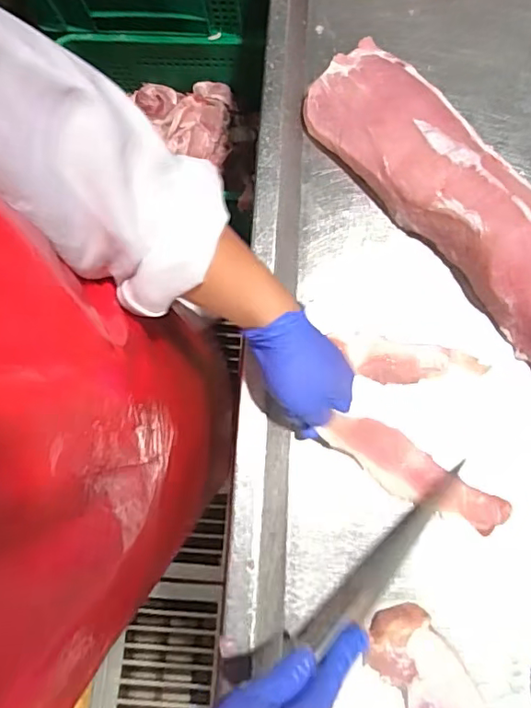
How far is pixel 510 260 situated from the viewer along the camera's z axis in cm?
49.3

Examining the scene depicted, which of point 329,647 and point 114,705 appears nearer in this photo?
point 329,647

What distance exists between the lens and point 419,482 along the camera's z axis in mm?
528

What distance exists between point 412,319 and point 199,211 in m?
0.27

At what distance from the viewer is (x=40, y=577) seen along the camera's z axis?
28.0 centimetres

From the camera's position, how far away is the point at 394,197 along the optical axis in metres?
0.54

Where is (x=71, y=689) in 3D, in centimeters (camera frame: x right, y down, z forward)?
(-9.6, 15.8, 32.7)

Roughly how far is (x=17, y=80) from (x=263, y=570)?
42.6 centimetres

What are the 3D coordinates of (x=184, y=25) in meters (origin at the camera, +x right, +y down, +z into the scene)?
(-0.164, -0.665, 0.958)

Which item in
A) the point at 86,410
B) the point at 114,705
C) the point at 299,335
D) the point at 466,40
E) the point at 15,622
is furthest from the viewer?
the point at 114,705

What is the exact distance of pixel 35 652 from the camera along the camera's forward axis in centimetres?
28.0

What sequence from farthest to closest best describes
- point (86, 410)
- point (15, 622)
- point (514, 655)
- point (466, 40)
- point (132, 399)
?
point (466, 40), point (514, 655), point (132, 399), point (86, 410), point (15, 622)

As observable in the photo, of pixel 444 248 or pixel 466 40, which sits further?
pixel 466 40

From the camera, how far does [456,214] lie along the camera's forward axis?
50.4 cm

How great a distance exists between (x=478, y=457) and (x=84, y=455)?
1.259ft

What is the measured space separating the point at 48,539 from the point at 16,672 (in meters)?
0.05

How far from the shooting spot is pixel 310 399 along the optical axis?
1.476 ft

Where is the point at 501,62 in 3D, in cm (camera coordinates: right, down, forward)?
(29.9, -36.9, 59.5)

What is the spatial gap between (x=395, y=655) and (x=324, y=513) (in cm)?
11.8

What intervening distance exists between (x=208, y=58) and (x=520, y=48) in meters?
0.68

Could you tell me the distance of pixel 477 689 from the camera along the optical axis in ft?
1.69

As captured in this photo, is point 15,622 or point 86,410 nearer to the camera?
point 15,622

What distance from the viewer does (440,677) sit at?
1.683 feet
